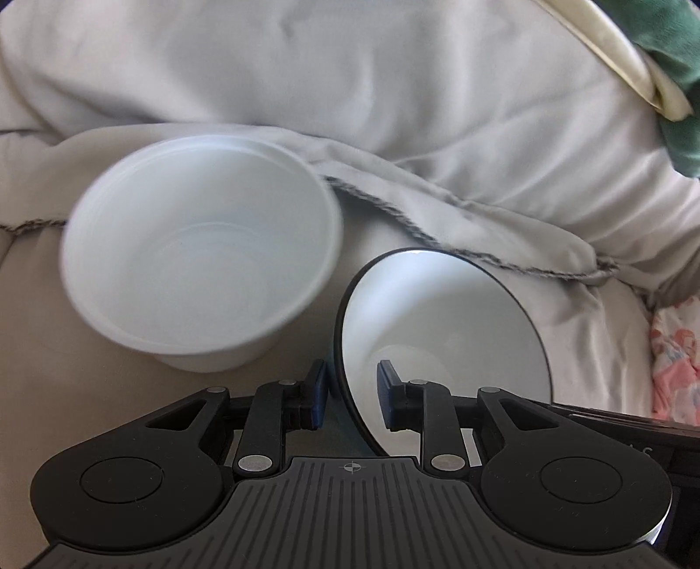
Depth-wise, of the white tub near <198, 258> and the blanket near <393, 87>, the nearer is the white tub.
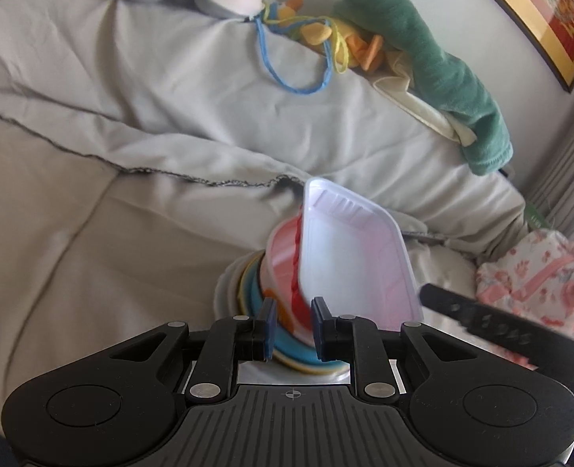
Depth-wise, of point <162, 337> and the pink patterned cloth near <537, 284>, the nearer is point <162, 337>.
